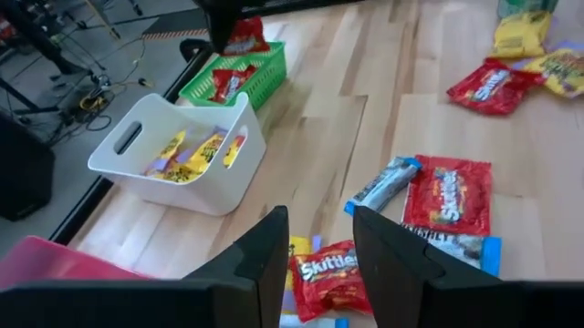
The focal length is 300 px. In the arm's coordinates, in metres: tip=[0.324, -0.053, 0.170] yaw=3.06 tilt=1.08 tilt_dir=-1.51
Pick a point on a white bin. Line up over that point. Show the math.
White bin: at (210, 195)
Going straight down, the gripper lands: below the image
Error right in the image ≈ -0.139 m
Error up in the image ≈ 0.127 m
Image right, in the arm's axes = (cos(yaw), sin(yaw)) = (cos(3.06), sin(3.06)) = (-0.997, 0.082)
Image up, in the arm's axes = (-sin(yaw), cos(yaw)) = (-0.082, -0.997)
Move = error right × image right + error up × image up = -0.139 × (-0.997, 0.082) + 0.127 × (-0.082, -0.997) = (0.128, -0.138) m
Target = tip + move = (0.324, -0.053) + (0.128, -0.138) = (0.452, -0.191) m
Distance to move = √(0.128² + (-0.138)²) = 0.188 m
Lined up before moving (within 0.02 m)? 0.188 ≥ 0.02, so no
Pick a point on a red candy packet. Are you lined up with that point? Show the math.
Red candy packet: at (449, 191)
Going straight down, the gripper lands: below the image
Error right in the image ≈ 0.098 m
Error up in the image ≈ 0.110 m
Image right, in the arm's axes = (cos(yaw), sin(yaw)) = (cos(3.06), sin(3.06)) = (-0.997, 0.082)
Image up, in the arm's axes = (-sin(yaw), cos(yaw)) = (-0.082, -0.997)
Move = error right × image right + error up × image up = 0.098 × (-0.997, 0.082) + 0.110 × (-0.082, -0.997) = (-0.107, -0.102) m
Target = tip + move = (0.324, -0.053) + (-0.107, -0.102) = (0.217, -0.155) m
Distance to move = √((-0.107)² + (-0.102)²) = 0.148 m
Lined up (within 0.02 m)? 0.148 ≥ 0.02, so no
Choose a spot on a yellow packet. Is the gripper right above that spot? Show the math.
Yellow packet: at (524, 27)
Going straight down, the gripper lands: below the image
Error right in the image ≈ 0.250 m
Error up in the image ≈ 0.316 m
Image right, in the arm's axes = (cos(yaw), sin(yaw)) = (cos(3.06), sin(3.06)) = (-0.997, 0.082)
Image up, in the arm's axes = (-sin(yaw), cos(yaw)) = (-0.082, -0.997)
Move = error right × image right + error up × image up = 0.250 × (-0.997, 0.082) + 0.316 × (-0.082, -0.997) = (-0.275, -0.295) m
Target = tip + move = (0.324, -0.053) + (-0.275, -0.295) = (0.049, -0.348) m
Distance to move = √((-0.275)² + (-0.295)²) = 0.403 m
Lined up (within 0.02 m)? 0.403 ≥ 0.02, so no
